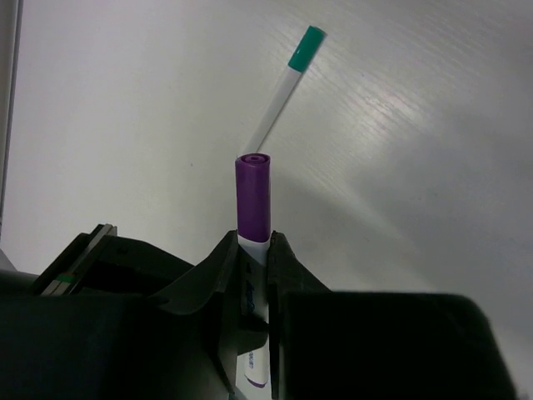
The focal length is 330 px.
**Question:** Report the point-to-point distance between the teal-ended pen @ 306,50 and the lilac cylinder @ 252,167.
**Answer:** roughly 7 inches

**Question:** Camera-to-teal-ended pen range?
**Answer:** That's 9 inches.

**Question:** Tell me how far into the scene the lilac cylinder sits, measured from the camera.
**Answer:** The lilac cylinder sits about 4 inches away.

